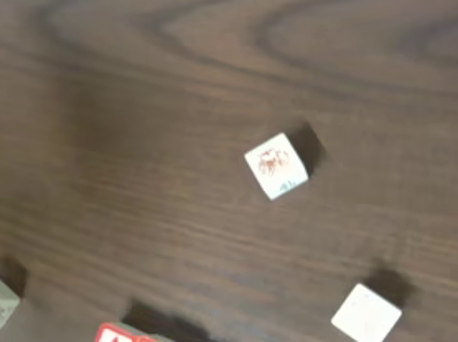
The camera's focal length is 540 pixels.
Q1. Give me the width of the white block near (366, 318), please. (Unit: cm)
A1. 3.0

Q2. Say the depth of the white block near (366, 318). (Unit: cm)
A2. 32.0

